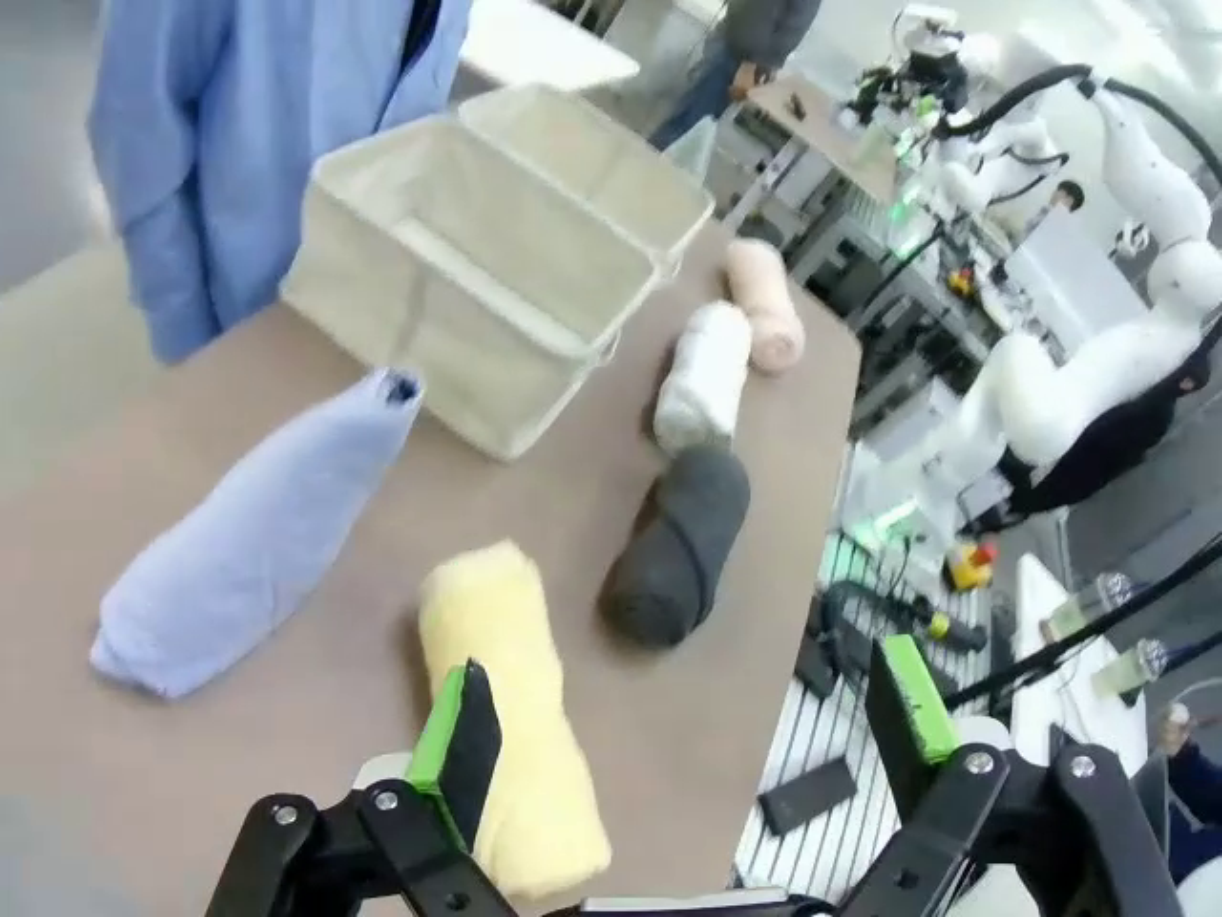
Q1. Tell me the distance from the viewpoint to the pink roll at column 757, row 276. (Unit: centimetres) Number only.
A1. 92.8

Q2. Tell me the distance from the viewpoint to the lavender-blue cone towel at column 222, row 577. (Unit: centimetres) Number only.
A2. 34.3

Q3. Tell me the distance from the viewpoint to the white roll at column 701, row 390. (Unit: centimetres) Number only.
A3. 68.1

Q4. Tell me the distance from the viewpoint to the dark grey roll at column 659, row 593. (Unit: centimetres) Number only.
A4. 52.2

Q5. narrower than 4.7 centimeters, the dark grey roll at column 659, row 593? Reply YES or NO.
A5. NO

